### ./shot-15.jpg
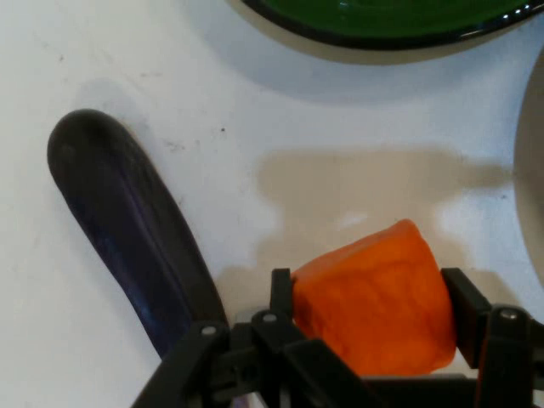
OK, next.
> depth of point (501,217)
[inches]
9.2 inches.
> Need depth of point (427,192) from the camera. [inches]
9.5 inches.
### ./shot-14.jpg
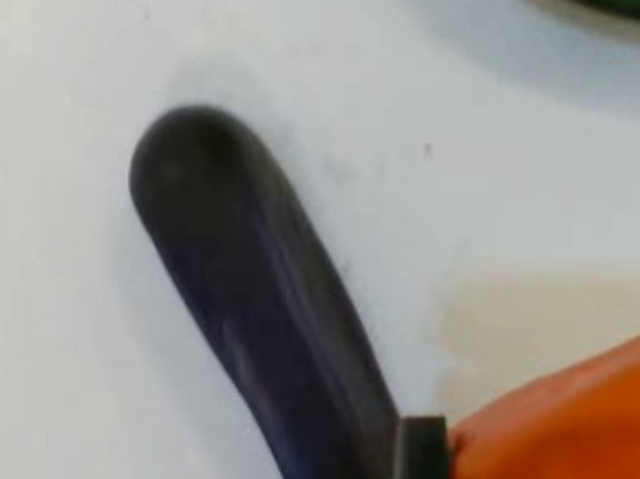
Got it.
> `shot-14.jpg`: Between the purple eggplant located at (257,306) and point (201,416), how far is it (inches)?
2.4 inches.
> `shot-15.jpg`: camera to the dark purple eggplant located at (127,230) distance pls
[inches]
9.6 inches.
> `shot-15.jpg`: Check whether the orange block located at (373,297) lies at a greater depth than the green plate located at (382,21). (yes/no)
No.
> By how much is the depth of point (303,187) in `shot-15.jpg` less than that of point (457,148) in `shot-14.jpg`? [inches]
5.4 inches.
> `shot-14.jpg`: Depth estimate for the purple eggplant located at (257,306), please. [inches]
14.7 inches.
